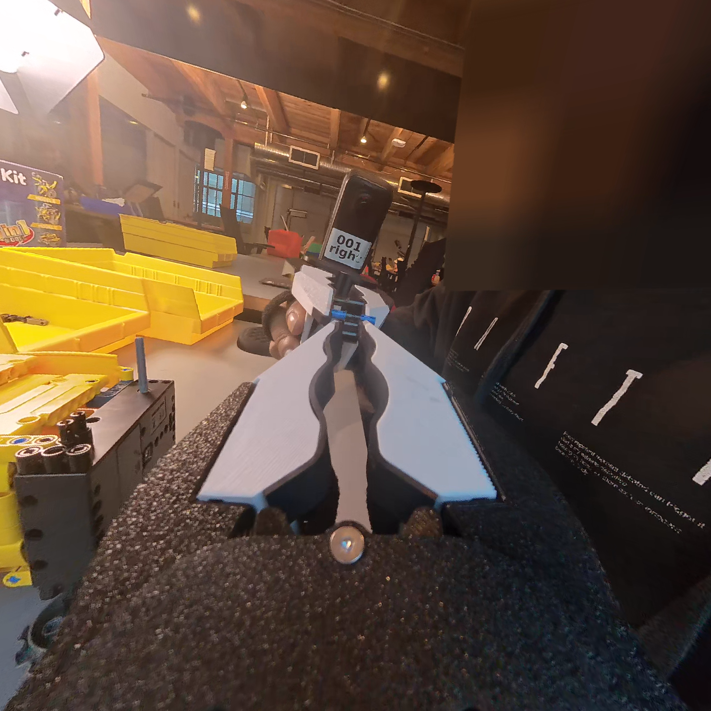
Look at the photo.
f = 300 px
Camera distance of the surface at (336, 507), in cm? around 25.5 centimeters
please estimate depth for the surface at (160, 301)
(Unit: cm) around 47.6 centimeters
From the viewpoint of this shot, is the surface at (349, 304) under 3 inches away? no
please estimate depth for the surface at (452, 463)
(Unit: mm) around 71 millimeters
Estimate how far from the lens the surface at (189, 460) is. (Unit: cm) around 7.1 centimeters
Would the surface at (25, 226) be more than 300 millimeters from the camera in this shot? yes
